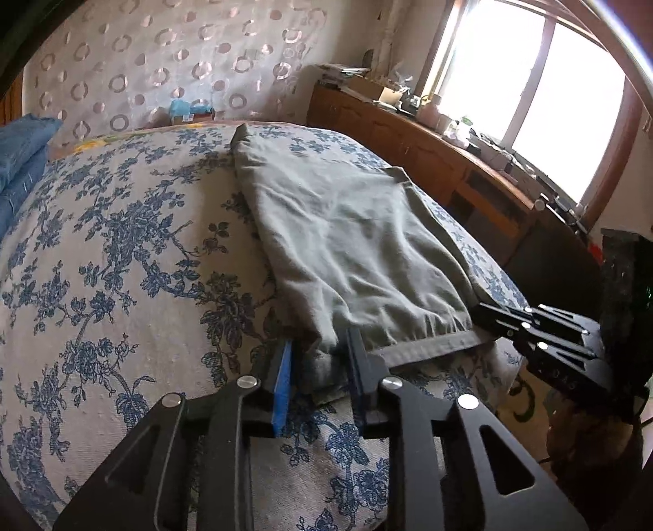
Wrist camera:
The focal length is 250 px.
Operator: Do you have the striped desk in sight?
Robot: No.
